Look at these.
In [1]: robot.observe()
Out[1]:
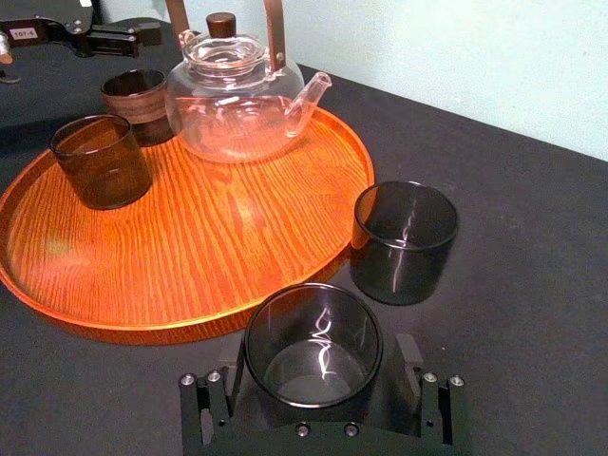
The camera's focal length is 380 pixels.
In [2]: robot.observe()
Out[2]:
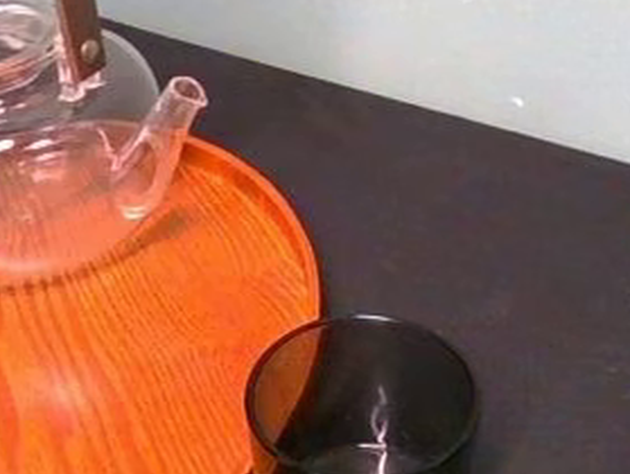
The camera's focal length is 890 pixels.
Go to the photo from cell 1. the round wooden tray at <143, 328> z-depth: 23.0 centimetres
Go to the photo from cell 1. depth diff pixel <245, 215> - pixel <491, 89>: -10.5 centimetres
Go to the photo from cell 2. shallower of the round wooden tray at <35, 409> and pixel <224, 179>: the round wooden tray at <35, 409>
